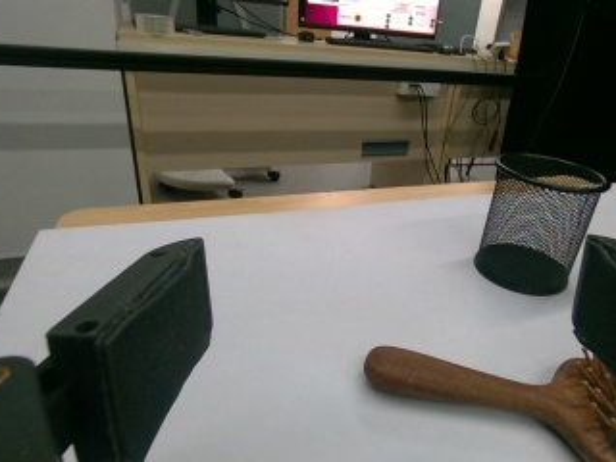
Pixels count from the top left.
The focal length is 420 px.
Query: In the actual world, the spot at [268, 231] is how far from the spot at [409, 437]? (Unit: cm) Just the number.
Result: 24.6
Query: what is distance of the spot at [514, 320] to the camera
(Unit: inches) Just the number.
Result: 11.7
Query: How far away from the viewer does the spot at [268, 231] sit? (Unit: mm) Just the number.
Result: 412
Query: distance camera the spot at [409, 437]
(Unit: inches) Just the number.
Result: 8.2
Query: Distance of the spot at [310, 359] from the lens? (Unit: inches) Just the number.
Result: 10.1
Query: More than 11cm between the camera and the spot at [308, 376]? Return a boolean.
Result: True
